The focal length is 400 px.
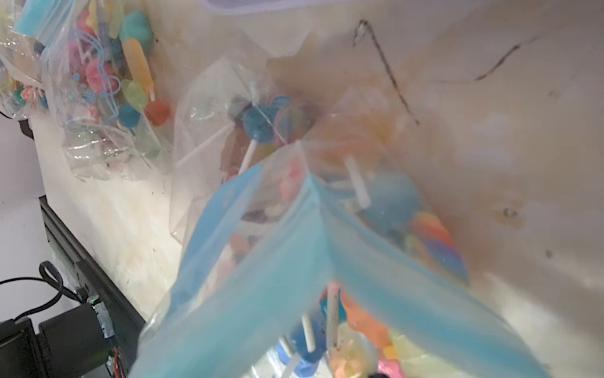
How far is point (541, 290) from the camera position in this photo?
11.0 centimetres

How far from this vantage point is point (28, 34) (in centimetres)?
28.5

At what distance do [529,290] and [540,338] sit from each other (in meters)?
0.01

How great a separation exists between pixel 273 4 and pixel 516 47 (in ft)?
0.27

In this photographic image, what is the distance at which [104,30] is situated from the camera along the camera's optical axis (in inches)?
9.30

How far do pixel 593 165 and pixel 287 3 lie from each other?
101mm

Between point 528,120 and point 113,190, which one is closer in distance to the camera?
point 528,120

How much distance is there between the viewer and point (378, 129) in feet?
0.43

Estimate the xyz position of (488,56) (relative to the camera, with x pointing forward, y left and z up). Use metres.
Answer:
(0.103, -0.046, 0.031)

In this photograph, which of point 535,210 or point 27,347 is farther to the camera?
point 27,347

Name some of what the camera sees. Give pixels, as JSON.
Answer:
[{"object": "blue zip strip", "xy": [257, 275]}]

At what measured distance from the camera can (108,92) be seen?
0.793 feet

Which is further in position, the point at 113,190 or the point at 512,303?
the point at 113,190

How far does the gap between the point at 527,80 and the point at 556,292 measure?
0.165ft

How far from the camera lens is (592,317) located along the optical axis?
10.3 cm

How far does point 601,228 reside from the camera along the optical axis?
96mm

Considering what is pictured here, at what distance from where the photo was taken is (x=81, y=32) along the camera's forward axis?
24.8cm

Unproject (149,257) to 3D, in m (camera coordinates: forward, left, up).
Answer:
(0.317, 0.123, -0.050)
